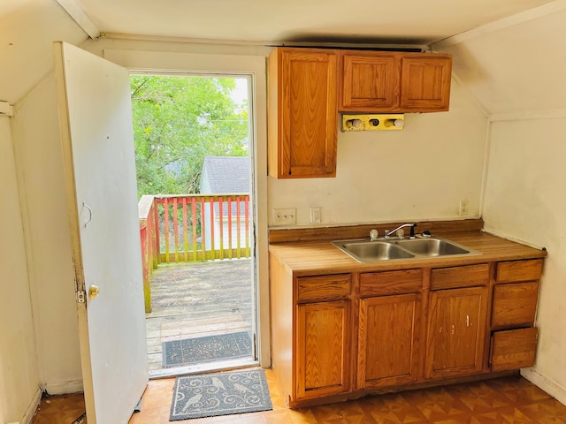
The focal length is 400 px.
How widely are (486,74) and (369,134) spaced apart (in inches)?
31.5

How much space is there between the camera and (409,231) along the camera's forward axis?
282cm

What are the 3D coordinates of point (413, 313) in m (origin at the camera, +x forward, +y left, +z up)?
(2.31, -0.75, -0.58)

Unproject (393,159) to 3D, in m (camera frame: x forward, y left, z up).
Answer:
(2.77, -0.77, 0.36)

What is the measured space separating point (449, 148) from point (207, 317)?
8.05ft

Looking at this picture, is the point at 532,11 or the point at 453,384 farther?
the point at 453,384

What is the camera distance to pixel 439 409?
2.31 meters

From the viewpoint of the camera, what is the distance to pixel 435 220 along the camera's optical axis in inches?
114

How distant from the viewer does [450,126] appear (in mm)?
2814

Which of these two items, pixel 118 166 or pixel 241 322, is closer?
pixel 118 166

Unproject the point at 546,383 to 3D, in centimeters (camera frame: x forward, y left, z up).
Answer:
(247, -162, -106)

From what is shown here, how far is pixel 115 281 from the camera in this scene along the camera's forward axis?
6.72 ft

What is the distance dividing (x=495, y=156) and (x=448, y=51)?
31.9 inches

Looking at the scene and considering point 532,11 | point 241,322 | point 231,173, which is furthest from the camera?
point 231,173

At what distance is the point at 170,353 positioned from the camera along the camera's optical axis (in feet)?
9.65

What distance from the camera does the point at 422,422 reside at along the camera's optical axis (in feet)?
7.20

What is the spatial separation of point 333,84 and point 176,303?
8.83 feet

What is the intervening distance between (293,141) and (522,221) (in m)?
1.60

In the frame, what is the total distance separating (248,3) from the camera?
1.76 m

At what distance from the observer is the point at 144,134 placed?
19.8 feet

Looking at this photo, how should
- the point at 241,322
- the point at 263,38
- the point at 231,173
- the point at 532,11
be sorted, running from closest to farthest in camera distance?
the point at 532,11
the point at 263,38
the point at 241,322
the point at 231,173

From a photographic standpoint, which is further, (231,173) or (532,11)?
(231,173)

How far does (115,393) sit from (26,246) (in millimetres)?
976
